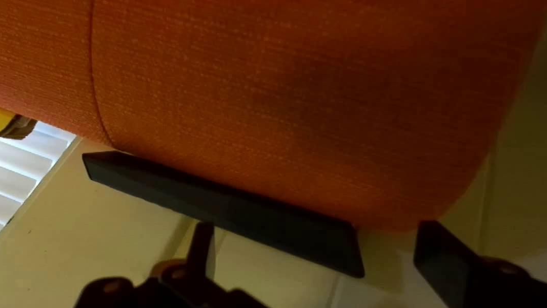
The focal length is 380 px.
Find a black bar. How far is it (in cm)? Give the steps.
Location: (316, 236)
Opposite edges: (86, 153), (359, 252)
Size in the image = sqrt((359 - 86)^2 + (252 - 153)^2) = 290 px
Physical size ≈ 17.8 cm
Depth = focal length * physical size / size in the image = 380 * 17.8 / 290 = 23.3 cm
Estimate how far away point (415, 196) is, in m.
0.187
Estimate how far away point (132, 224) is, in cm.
26.7
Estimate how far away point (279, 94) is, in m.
0.179
